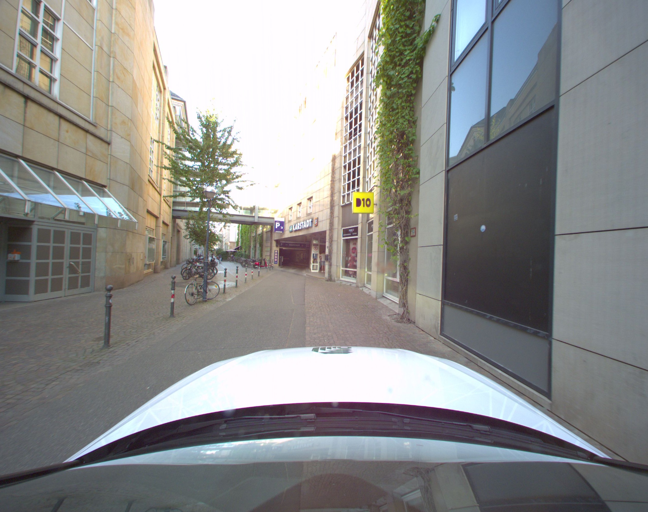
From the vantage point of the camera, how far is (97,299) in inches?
302

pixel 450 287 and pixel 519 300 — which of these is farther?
pixel 450 287

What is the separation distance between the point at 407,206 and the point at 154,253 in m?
16.9

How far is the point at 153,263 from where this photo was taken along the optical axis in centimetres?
1678

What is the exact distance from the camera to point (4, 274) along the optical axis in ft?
22.5

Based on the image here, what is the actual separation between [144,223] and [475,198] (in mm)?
15130

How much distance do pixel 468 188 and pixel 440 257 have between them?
1.29 metres

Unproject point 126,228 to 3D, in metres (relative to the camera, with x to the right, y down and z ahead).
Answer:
(-8.35, -1.05, 10.02)

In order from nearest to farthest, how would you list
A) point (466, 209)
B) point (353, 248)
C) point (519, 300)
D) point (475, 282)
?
point (519, 300), point (475, 282), point (466, 209), point (353, 248)

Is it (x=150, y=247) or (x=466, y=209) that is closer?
(x=466, y=209)

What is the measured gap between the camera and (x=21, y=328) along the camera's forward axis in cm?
491

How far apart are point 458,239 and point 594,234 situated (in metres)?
1.96

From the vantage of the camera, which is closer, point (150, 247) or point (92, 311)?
point (92, 311)

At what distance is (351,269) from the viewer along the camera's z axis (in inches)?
542

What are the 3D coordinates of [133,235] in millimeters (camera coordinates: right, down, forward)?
(-8843, -845, 10989)

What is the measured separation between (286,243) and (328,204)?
46.2 ft

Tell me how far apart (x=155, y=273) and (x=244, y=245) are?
31.2 metres

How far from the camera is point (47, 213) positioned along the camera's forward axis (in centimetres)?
597

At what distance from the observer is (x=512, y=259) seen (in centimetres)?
292

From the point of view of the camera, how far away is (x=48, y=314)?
5852mm

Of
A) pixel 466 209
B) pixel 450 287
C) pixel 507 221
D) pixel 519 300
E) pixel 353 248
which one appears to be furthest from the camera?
pixel 353 248

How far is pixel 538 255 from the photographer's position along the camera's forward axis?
254cm

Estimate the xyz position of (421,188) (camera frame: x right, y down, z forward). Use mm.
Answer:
(2039, -1416, 5293)
